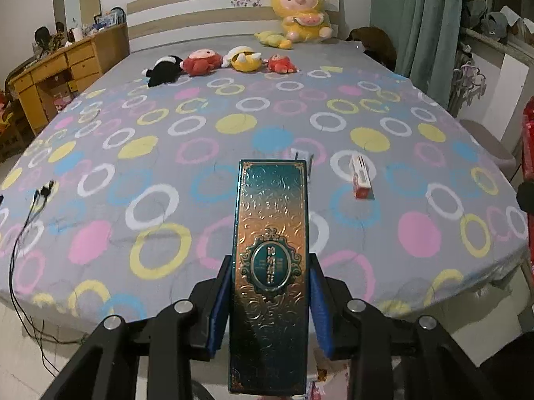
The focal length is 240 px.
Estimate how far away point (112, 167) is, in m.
0.496
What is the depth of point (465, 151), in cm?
56.2
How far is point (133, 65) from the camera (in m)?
1.237
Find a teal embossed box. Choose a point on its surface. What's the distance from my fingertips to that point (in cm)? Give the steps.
Where the fingertips would meet: at (269, 262), depth ~ 13.1 cm
Teal embossed box: at (271, 293), depth ~ 10.0 cm
Forward = object depth - fingertip depth = 10.0 - 13.1 = -3.1 cm
Right of the fingertips ~ 0.1 cm
Down from the fingertips ~ 0.6 cm
Distance = sqrt(forward**2 + right**2 + down**2) = sqrt((-3.1)**2 + 0.1**2 + 0.6**2) = 3.2 cm
